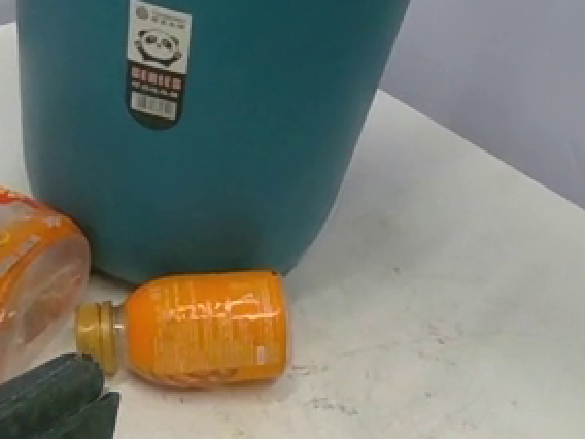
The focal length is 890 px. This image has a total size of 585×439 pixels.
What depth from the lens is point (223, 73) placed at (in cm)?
45.8

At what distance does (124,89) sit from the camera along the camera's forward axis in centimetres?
47.0

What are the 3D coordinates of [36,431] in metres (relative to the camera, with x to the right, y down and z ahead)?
(-0.034, 0.028, 0.122)

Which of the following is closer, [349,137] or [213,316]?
[213,316]

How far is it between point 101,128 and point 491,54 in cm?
47.4

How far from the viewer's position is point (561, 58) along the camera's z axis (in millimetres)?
807

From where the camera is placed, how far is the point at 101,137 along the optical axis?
1.634ft

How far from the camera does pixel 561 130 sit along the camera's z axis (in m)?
0.83

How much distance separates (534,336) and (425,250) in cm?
11.0

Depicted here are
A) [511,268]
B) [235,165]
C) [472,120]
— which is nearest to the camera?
[235,165]

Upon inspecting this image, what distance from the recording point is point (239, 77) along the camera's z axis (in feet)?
1.51

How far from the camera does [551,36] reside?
2.644 ft

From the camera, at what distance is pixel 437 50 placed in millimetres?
886

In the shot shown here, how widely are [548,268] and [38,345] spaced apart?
0.40 metres

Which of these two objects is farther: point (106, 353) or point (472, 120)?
point (472, 120)

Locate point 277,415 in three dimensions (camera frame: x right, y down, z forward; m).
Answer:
(-0.008, 0.116, 0.527)

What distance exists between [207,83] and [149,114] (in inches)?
1.46

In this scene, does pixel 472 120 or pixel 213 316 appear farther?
pixel 472 120

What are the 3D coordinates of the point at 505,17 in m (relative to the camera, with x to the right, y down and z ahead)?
(0.201, -0.188, 0.827)

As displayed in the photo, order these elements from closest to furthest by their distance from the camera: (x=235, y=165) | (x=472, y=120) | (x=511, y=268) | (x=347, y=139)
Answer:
1. (x=235, y=165)
2. (x=347, y=139)
3. (x=511, y=268)
4. (x=472, y=120)

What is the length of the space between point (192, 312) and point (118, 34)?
0.15 metres

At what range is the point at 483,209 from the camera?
0.75 meters

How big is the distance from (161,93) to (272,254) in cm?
14.4
